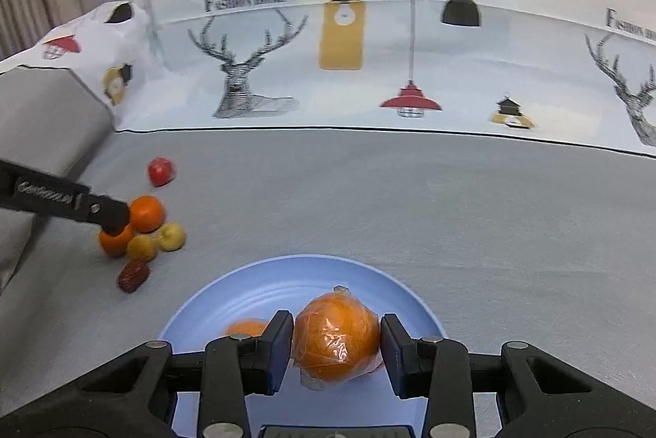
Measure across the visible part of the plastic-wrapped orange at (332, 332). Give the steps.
Real size ≈ 3.5 cm
Edge pixels: (319, 296), (350, 379)
Size in the image = √((350 − 319)² + (379 − 296)²) = 89 px
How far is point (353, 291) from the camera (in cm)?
28.7
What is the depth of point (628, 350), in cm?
22.7
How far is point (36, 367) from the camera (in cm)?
24.7
